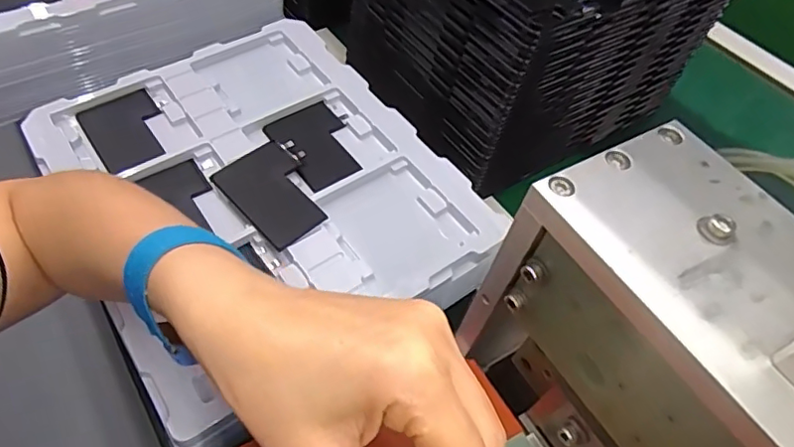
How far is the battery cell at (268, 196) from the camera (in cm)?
43.5
